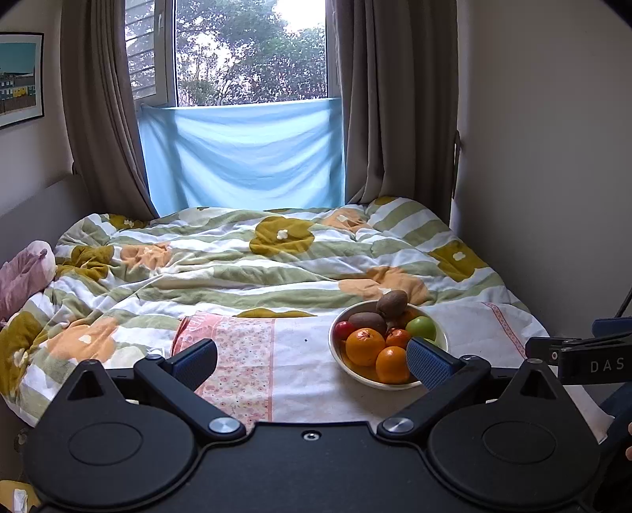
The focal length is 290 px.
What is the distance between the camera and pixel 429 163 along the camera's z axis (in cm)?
140.8

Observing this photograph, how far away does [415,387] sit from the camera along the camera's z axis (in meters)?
0.403

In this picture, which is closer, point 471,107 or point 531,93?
point 531,93

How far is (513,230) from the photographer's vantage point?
3.349 feet

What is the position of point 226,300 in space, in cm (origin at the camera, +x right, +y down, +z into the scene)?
(-26.8, 8.5, 90.0)

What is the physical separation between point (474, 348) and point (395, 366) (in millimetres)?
193

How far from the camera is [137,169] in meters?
1.349

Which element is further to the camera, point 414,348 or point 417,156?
point 417,156

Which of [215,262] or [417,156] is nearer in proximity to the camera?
[215,262]

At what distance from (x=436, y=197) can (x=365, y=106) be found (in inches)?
25.54

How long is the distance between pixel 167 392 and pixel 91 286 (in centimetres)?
110.0

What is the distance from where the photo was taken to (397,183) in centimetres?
135.5

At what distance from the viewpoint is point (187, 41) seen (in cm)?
114.2

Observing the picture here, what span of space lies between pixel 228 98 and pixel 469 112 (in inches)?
50.16

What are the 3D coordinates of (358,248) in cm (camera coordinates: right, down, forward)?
(17.0, -9.4, 104.8)

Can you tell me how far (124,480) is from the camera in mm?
37

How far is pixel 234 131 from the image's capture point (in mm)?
1447

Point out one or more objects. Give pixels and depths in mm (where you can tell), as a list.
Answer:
- blue sheet (241, 158): 1526 mm
- window (249, 51)
